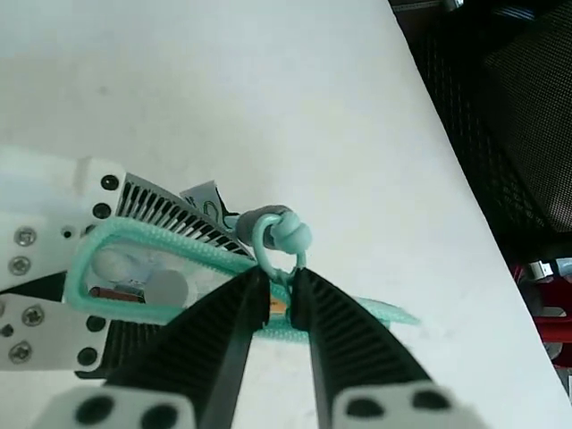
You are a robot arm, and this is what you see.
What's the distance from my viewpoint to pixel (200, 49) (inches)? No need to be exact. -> 13 in
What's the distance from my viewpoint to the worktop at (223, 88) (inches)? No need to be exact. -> 14 in
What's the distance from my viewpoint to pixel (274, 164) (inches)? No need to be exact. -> 14 in
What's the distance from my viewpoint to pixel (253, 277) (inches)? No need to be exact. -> 5 in
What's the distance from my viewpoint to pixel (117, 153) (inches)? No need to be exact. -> 12 in
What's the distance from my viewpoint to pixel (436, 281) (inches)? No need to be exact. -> 16 in
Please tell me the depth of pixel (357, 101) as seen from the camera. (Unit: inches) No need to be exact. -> 16 in
